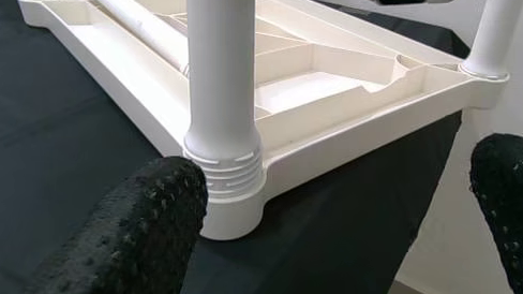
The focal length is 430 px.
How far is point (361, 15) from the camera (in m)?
0.74
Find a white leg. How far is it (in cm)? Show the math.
Pixel: (223, 140)
Endpoints: (190, 57), (253, 55)
Size in the image = √((253 - 190)² + (57 - 55)²) = 63 px
Physical size ≈ 3.3 cm
Depth = focal length · physical size / size in the image = 430 · 3.3 / 63 = 22.5 cm
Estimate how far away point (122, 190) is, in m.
0.08
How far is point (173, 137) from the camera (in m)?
0.32
